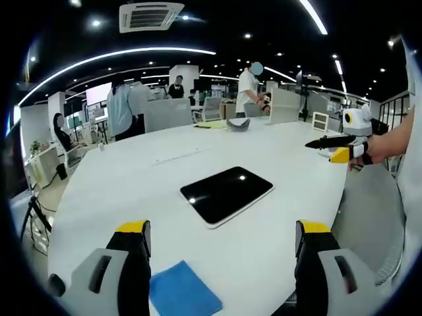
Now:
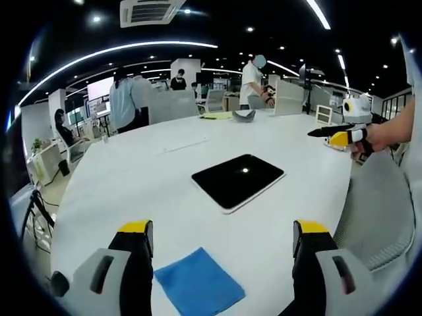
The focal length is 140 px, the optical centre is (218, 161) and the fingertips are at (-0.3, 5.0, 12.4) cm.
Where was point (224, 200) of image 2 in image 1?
[209, 215]
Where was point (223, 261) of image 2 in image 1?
[203, 275]
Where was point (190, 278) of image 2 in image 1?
[172, 288]
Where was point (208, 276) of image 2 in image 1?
[189, 288]
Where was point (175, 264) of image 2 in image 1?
[160, 274]
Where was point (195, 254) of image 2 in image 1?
[177, 266]
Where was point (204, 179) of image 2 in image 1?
[192, 192]
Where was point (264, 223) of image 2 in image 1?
[249, 238]
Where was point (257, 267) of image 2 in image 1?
[238, 281]
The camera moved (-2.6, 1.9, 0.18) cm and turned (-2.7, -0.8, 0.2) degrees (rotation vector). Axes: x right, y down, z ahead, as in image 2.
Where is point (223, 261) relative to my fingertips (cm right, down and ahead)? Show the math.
Match in image 1: (203, 275)
Lens distortion: too large to triangulate
Estimated depth: about 17.6 cm
Right of the camera: about 0.7 cm
Down from the camera: about 15.7 cm
From the fingertips = (right, down, depth) - fingertips = (0.7, 15.7, 17.6) - (-0.3, 5.0, 12.4) = (1.0, 10.7, 5.2) cm
Between the fingers? no
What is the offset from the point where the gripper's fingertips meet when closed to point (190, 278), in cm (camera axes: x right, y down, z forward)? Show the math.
Match in image 1: (172, 288)
Lens distortion: too large to triangulate
Estimated depth: about 13.9 cm
Right of the camera: about -3.9 cm
Down from the camera: about 16.2 cm
From the fingertips = (right, down, depth) - fingertips = (-3.9, 16.2, 13.9) - (-0.3, 5.0, 12.4) = (-3.6, 11.2, 1.5) cm
Between the fingers? no
